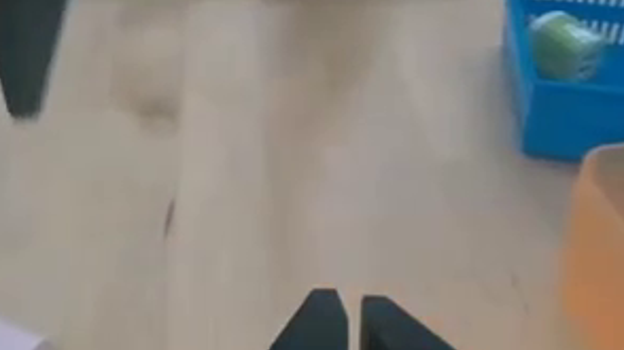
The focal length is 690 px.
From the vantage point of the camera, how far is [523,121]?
0.383 m

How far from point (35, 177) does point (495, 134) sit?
0.848 ft

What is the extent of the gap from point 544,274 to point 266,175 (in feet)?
0.490

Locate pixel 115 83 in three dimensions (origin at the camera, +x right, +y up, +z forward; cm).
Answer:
(-12.1, 5.6, 42.7)

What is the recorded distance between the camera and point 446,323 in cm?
30.3

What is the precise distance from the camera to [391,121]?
41.2 cm

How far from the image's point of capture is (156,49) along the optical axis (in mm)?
456

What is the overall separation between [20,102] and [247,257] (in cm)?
15.7

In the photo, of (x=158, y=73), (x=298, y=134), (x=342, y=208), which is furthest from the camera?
(x=158, y=73)

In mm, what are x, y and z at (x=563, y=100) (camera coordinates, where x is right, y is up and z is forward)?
(129, 38, 358)

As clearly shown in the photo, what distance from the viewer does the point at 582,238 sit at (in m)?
0.294

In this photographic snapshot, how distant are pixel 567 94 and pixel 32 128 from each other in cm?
29.0

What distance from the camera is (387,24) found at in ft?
1.631

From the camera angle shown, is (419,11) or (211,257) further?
(419,11)

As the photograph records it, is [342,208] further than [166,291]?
Yes

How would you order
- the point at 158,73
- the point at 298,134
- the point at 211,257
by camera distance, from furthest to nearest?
the point at 158,73
the point at 298,134
the point at 211,257

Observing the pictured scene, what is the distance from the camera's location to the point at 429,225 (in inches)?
13.74

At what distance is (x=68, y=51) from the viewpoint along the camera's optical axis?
45.2 centimetres

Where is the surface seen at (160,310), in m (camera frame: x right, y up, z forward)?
(-0.067, -0.060, 0.299)

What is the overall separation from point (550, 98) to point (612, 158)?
7.1 centimetres

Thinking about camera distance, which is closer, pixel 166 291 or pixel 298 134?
pixel 166 291

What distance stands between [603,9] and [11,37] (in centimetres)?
40.2

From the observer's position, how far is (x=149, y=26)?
1.570 feet
